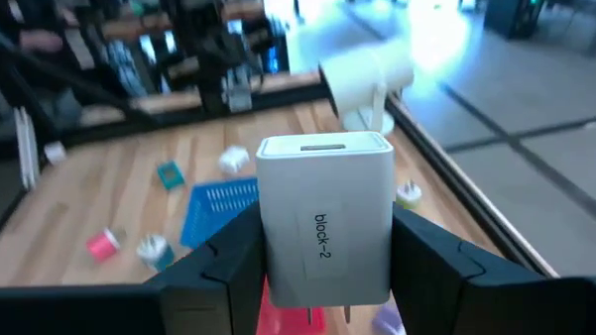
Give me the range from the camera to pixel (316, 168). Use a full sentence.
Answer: From the lens, pixel (316, 168) is about 0.08 m away.
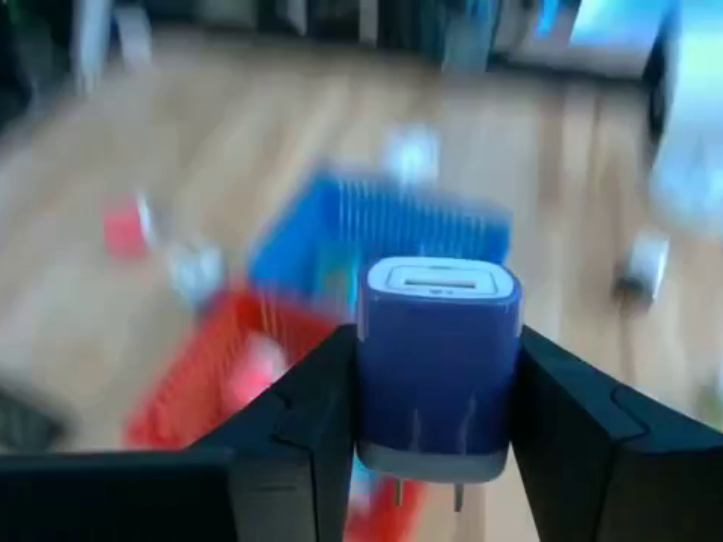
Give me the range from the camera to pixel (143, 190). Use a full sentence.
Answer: From the lens, pixel (143, 190) is about 0.46 m away.
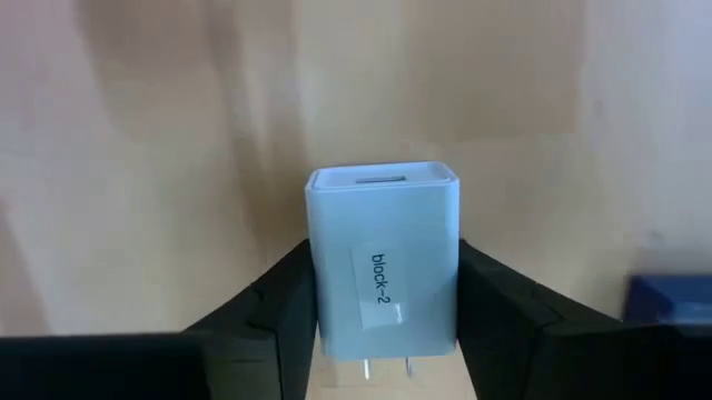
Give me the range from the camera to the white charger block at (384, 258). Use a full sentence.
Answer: From the lens, the white charger block at (384, 258) is about 0.09 m away.
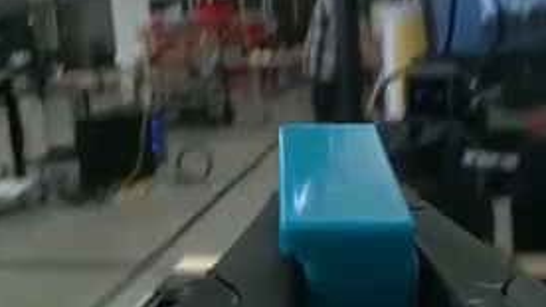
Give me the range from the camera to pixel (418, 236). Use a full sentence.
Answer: From the lens, pixel (418, 236) is about 0.08 m away.
